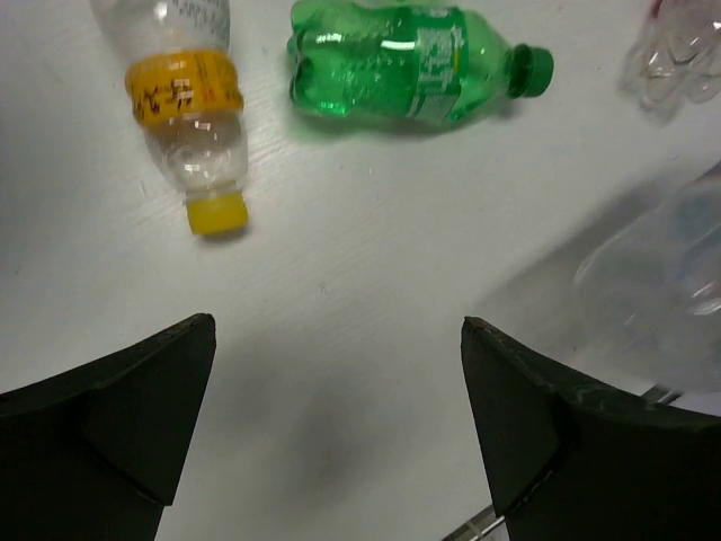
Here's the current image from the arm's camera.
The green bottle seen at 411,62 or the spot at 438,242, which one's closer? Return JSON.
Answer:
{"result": "green bottle seen at 411,62"}
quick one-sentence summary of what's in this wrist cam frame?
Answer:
Two dark gripper fingers reach over a pale surface with plastic bottles lying on it, and a blurry translucent object sits at the right edge.
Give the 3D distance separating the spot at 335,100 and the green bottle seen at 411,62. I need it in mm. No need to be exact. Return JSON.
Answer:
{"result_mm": 46}
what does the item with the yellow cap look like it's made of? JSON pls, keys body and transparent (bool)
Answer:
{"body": "plastic", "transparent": true}
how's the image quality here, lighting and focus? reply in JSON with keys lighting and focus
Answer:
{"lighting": "fairly dim, with soft shadows and some reflections", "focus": "somewhat soft overall, with the translucent object at the right clearly blurred"}
